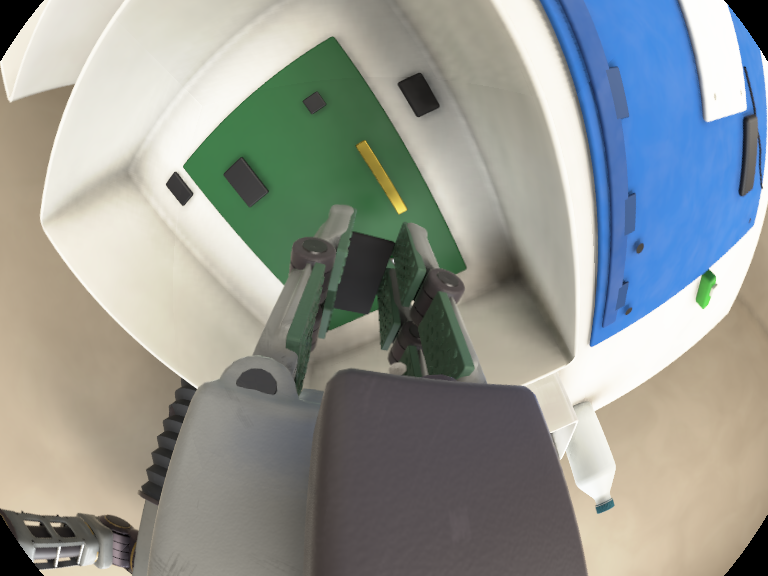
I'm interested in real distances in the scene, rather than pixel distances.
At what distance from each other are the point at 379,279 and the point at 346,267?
2.1 centimetres

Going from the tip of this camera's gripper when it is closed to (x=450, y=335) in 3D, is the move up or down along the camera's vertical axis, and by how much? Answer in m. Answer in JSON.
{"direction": "down", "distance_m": 0.022}

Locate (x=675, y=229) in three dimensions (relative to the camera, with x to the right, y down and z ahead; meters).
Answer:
(0.366, -0.073, 0.187)

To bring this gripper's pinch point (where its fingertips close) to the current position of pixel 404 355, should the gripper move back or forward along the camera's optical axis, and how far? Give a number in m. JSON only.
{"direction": "back", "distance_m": 0.022}

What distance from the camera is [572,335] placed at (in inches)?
5.42

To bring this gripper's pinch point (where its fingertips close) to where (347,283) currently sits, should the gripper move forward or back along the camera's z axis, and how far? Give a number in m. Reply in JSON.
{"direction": "forward", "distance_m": 0.022}

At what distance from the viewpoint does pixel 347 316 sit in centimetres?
25.6

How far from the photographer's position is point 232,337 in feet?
0.712

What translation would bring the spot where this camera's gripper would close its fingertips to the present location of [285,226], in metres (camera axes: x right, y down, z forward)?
(-0.068, -0.040, 0.061)

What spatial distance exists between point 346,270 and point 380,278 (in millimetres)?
20

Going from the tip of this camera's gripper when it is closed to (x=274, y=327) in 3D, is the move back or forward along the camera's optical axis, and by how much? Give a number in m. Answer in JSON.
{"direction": "back", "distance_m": 0.071}

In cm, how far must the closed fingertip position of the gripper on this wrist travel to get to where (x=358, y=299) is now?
3.4

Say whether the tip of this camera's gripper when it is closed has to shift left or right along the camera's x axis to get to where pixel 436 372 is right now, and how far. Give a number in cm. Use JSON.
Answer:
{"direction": "right", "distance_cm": 2.6}

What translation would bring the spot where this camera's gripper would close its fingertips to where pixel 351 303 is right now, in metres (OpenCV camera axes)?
(-0.012, 0.018, 0.031)

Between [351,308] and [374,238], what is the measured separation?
51mm

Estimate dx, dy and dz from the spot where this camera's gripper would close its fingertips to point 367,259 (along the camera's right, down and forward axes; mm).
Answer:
(-1, -8, 13)

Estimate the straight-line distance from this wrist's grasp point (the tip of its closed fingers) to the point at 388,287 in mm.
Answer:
15

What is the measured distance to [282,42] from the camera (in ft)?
0.375

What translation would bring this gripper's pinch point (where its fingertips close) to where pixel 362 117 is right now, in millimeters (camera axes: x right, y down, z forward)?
(-5, -102, 14)

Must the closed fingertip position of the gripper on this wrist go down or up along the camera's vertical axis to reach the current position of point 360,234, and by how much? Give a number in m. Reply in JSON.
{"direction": "up", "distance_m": 0.020}
